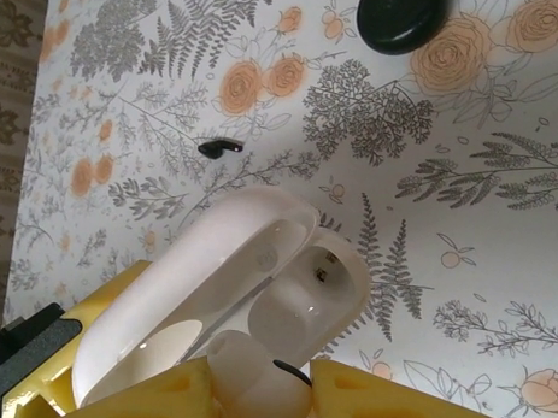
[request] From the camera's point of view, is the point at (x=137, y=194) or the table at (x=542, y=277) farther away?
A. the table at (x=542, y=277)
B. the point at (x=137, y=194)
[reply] B.
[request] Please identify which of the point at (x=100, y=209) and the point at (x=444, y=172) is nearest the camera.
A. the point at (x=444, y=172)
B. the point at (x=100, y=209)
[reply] A.
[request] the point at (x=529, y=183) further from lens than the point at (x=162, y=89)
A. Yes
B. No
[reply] B.
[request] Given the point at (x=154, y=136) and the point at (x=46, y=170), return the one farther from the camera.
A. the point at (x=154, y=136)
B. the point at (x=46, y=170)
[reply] B.
